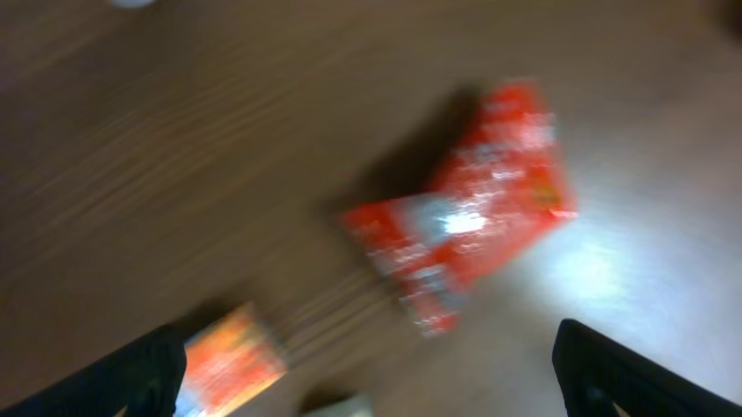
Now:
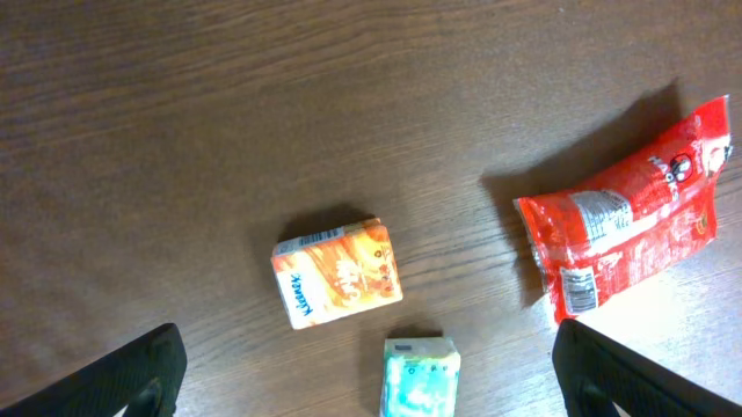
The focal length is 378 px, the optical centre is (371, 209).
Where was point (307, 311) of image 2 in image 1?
out of view
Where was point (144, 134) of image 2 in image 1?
out of view
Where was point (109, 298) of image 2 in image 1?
out of view
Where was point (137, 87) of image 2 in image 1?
out of view
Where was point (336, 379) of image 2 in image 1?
out of view
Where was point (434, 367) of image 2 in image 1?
out of view
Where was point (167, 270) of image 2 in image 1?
out of view
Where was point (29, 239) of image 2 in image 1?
out of view
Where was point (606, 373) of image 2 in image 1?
on the gripper
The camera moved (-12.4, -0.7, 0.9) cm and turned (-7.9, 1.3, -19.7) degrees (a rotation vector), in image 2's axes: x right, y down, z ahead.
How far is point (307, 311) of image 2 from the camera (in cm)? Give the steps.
In image 1: out of view, so can't triangulate
Depth by eye: about 24.1 cm
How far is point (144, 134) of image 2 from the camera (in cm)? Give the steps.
In image 1: out of view, so can't triangulate
Depth by eye: about 22.6 cm
